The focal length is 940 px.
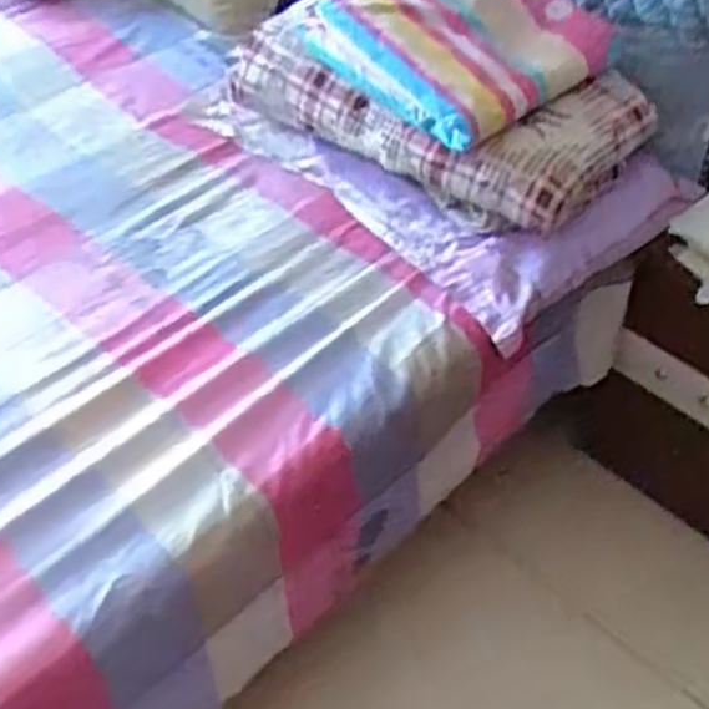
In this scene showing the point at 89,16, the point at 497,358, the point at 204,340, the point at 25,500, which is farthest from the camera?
the point at 89,16

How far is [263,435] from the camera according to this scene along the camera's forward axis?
1.062 m

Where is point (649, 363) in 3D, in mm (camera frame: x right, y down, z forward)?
(454, 14, 1455)

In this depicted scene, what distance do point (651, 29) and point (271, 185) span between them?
0.614 meters

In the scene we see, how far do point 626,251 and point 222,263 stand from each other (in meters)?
0.589

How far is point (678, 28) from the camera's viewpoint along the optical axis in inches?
55.12

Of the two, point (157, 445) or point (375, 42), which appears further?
point (375, 42)

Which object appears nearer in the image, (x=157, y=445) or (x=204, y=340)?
(x=157, y=445)

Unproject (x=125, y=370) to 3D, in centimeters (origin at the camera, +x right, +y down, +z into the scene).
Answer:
(-26.2, 1.9, 107.2)

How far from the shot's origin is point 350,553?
1223mm

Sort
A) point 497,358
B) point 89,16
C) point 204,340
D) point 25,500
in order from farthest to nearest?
point 89,16, point 497,358, point 204,340, point 25,500

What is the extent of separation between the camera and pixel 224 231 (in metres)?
1.277

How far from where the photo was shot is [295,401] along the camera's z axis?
110.7 centimetres

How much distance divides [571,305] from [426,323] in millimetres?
252

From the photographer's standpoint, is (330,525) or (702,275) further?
(702,275)

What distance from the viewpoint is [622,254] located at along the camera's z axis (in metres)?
1.370

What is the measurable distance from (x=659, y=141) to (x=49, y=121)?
2.942 feet

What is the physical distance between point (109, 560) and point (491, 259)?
0.637m

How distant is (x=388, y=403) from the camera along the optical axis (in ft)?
3.746

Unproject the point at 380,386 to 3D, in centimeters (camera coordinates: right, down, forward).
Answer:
(3.2, 4.0, 114.8)

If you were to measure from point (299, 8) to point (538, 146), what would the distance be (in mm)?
402

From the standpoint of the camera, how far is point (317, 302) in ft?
4.056

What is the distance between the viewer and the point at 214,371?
111.1 cm
